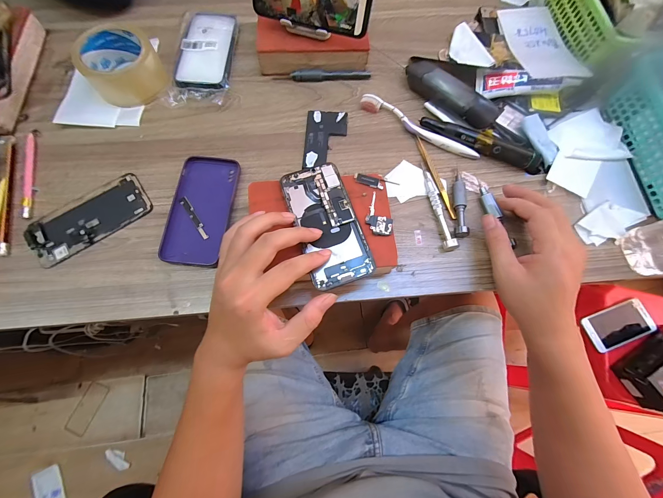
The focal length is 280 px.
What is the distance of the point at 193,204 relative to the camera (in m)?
0.354

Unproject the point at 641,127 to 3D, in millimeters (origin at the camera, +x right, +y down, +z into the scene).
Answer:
(406, -159, 364)

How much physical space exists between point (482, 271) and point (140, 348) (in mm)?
1085

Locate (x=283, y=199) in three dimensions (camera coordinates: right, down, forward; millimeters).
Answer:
(-55, -58, 321)

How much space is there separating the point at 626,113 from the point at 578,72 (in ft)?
0.282

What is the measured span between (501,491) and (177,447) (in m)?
0.438

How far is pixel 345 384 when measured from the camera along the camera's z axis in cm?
56.4

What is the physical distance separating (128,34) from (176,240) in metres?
0.307

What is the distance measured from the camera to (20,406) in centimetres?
86.1

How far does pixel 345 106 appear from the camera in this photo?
1.337 ft

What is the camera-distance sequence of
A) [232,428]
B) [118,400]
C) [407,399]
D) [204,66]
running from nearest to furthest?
[232,428]
[204,66]
[407,399]
[118,400]

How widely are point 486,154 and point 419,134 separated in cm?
9.3

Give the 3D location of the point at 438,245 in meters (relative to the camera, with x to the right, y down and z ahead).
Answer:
(0.135, -0.004, 0.350)

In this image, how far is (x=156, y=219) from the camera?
0.353 meters

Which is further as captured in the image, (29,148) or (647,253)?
(29,148)

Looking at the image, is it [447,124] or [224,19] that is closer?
[447,124]

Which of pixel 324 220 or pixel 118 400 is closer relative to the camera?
pixel 324 220

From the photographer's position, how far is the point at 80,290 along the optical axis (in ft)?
1.068

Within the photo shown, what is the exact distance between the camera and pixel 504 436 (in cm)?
42.1

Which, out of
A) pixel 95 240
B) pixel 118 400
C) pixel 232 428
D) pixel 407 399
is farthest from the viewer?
pixel 118 400

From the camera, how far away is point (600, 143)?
14.89 inches

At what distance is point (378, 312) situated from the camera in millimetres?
1024

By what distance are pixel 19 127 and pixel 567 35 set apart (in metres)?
0.804
